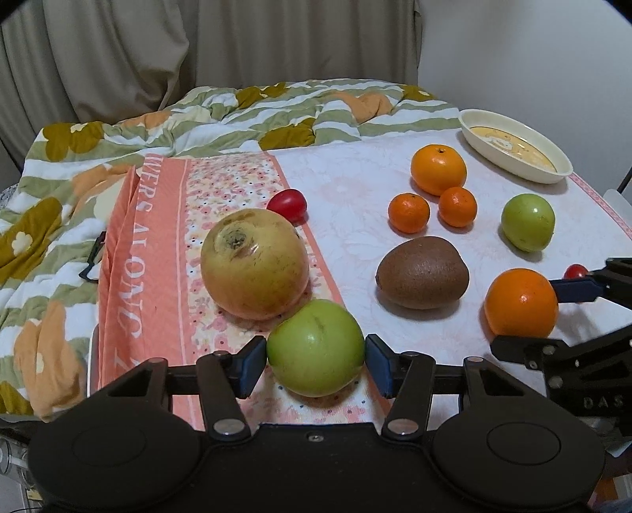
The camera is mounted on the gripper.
Operator: Which sits further from the lens, the surface at (281, 198) or the surface at (426, 68)?
A) the surface at (426, 68)
B) the surface at (281, 198)
Robot: A) the surface at (426, 68)
Operator: Please report how much more distance separates the camera from the surface at (196, 66) than from the surface at (324, 294).
A) 106 millimeters
B) 206 millimeters
C) 777 millimeters
D) 400 millimeters
Robot: C) 777 millimeters
Operator: Need to know if the surface at (277, 135) is further from the camera than the surface at (109, 295).
A) Yes
B) No
Robot: A) Yes
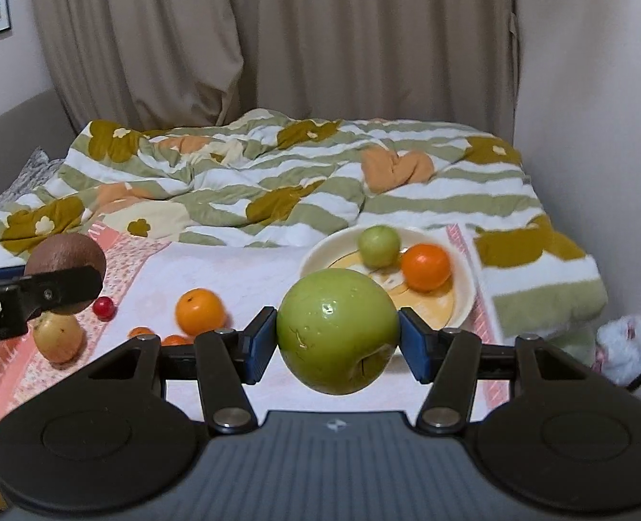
Operator: Which sits further from the lens, the surface at (453, 42) or the surface at (421, 516)?
A) the surface at (453, 42)
B) the surface at (421, 516)
Robot: A) the surface at (453, 42)
Operator: Need to know if the surface at (632, 178) is further from the camera than the surface at (267, 38).
A) Yes
B) No
Robot: B) No
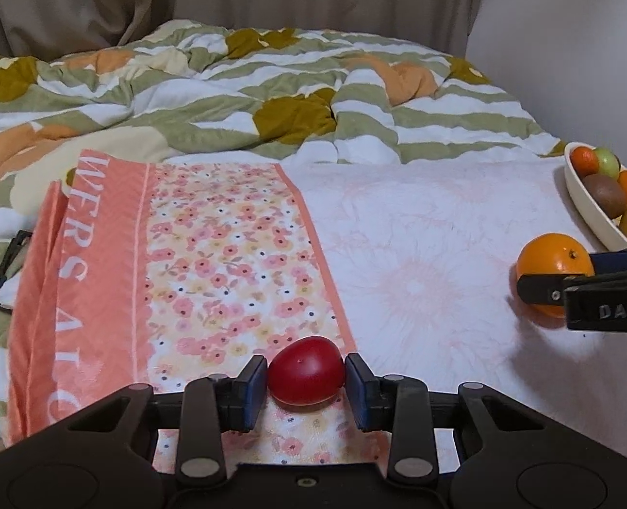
Operator: Which sits further from the lens, the surface at (314, 244) or the surface at (285, 146)?
A) the surface at (285, 146)
B) the surface at (314, 244)
Robot: A) the surface at (285, 146)
Operator: Need to know if the surface at (526, 128) is further from the camera than the surface at (204, 192).
A) Yes
B) No
Robot: A) Yes
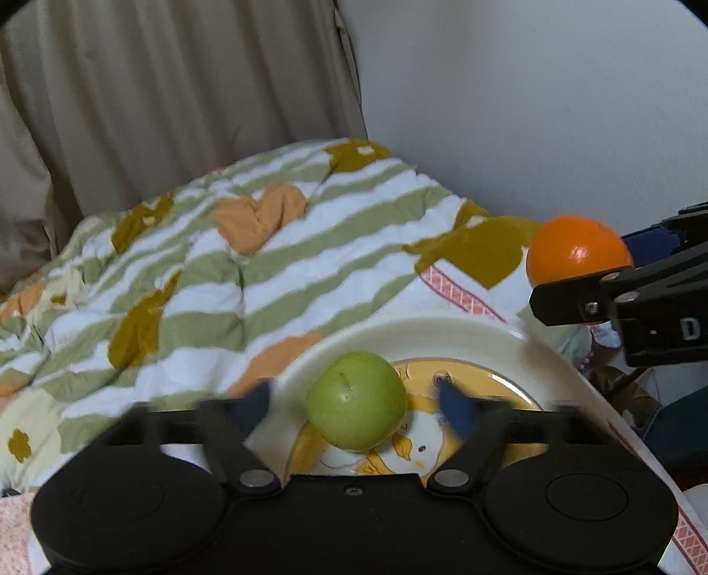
Operator: Which sits further from the lens, the surface at (146, 551) or the surface at (567, 291)?
A) the surface at (567, 291)
B) the surface at (146, 551)
Robot: A) the surface at (567, 291)
Operator: Need to know if the surface at (466, 371) is further from the camera than the surface at (324, 54).
A) No
B) Yes
Robot: A) No
